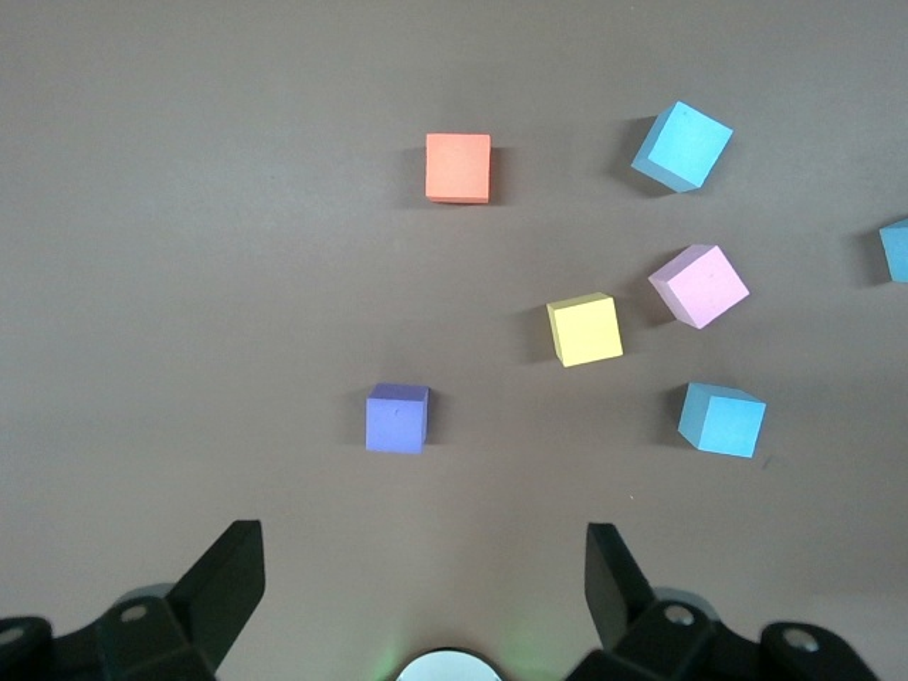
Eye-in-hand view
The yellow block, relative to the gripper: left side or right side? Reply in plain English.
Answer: In this image, the yellow block sits on the gripper's right.
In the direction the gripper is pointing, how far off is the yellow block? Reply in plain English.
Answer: Ignoring sideways offset, the yellow block is ahead of the fingertips along the gripper's pointing direction by 40.0 cm.
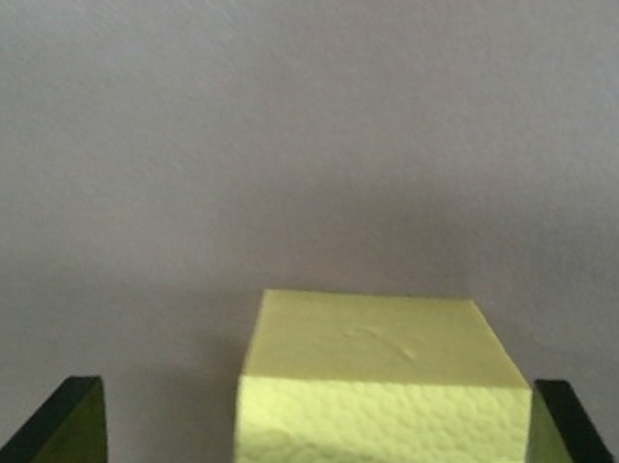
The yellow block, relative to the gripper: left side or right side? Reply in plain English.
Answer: In this image, the yellow block sits on the gripper's right.
